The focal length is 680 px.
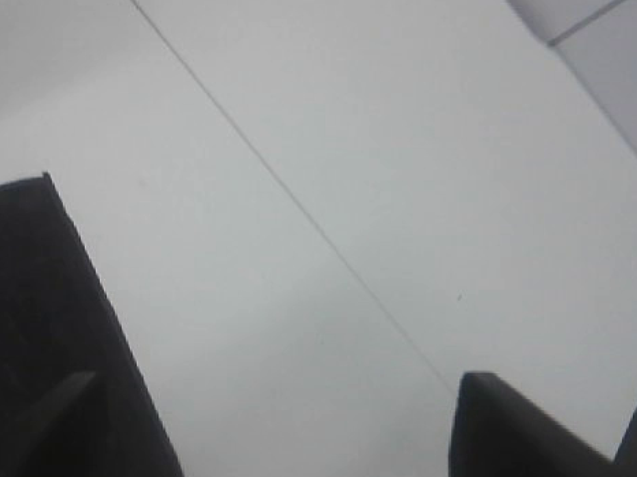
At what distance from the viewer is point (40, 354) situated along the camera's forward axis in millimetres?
505

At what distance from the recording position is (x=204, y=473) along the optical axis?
550 millimetres

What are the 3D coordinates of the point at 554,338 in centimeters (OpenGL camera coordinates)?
(27.9, -11.9, -83.3)

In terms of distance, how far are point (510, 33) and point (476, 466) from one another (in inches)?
37.79

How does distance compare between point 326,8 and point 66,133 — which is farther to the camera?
point 326,8

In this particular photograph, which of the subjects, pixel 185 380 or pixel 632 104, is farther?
pixel 632 104

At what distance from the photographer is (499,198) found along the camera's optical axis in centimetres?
85.5

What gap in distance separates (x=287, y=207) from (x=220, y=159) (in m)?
0.081

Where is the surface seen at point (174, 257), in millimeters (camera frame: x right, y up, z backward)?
(-126, -17, -589)

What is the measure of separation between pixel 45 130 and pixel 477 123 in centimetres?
53.4

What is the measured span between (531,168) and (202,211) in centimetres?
48.3

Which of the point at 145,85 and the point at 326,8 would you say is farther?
the point at 326,8

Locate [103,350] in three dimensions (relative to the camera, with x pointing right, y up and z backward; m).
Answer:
(-0.170, -0.088, -0.531)

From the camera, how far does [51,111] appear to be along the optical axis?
0.567m

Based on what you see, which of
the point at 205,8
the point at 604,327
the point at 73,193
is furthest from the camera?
the point at 604,327

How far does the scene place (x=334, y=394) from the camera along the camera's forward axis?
2.096 feet

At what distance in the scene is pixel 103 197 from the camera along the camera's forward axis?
56.9 cm

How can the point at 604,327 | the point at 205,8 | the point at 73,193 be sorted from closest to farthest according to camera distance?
the point at 73,193 < the point at 205,8 < the point at 604,327

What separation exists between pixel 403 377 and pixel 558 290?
0.283 meters

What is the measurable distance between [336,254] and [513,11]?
535 millimetres

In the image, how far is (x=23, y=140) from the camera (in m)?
0.547

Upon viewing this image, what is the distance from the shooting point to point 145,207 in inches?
23.14

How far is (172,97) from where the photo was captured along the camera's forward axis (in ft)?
2.089
